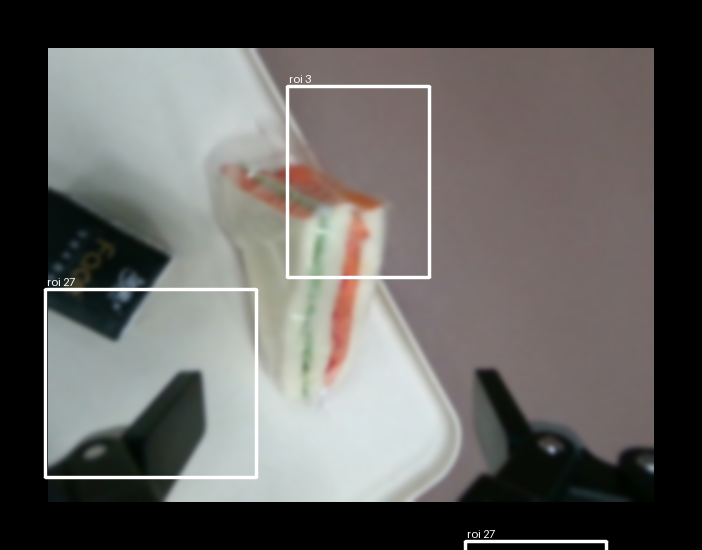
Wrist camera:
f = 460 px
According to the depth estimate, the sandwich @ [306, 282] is 215 mm from the camera.
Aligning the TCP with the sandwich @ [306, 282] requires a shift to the left.
